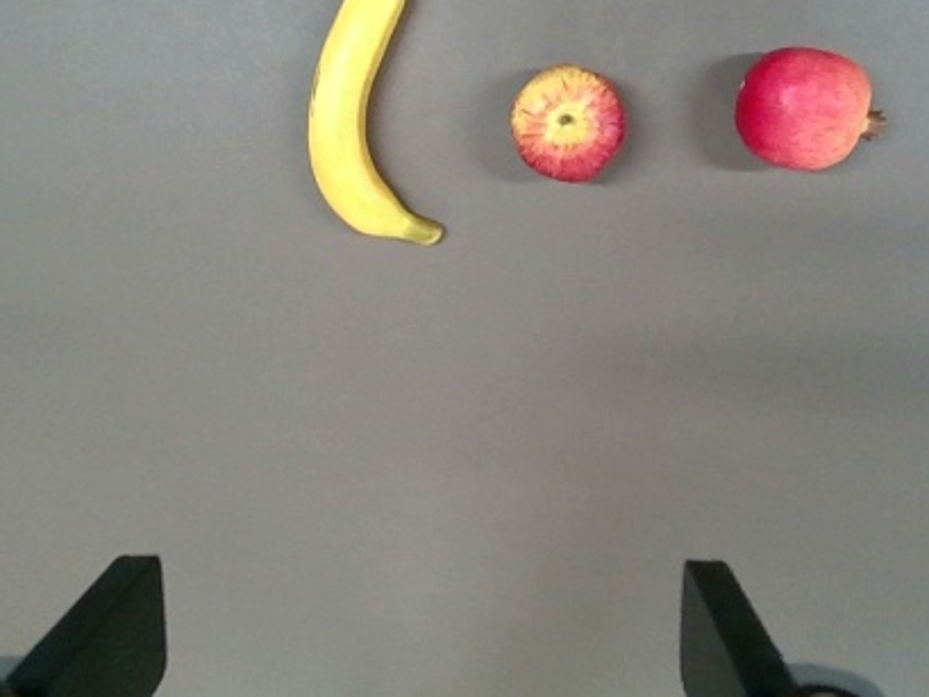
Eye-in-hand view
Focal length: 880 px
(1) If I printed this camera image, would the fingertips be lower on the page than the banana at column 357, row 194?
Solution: yes
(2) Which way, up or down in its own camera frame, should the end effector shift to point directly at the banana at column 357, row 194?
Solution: up
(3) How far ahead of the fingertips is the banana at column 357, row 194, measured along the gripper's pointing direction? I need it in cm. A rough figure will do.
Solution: 43
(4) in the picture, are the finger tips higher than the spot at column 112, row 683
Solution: yes
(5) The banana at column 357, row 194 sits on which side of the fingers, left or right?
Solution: left
